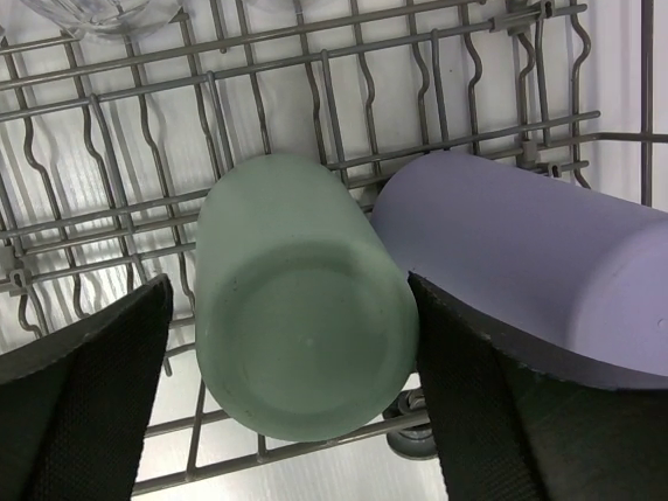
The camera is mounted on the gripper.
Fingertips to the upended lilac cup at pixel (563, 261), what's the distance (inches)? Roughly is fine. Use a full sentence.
The upended lilac cup at pixel (563, 261) lies roughly 3 inches from the fingertips.
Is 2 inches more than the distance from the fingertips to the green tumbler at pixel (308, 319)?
Yes
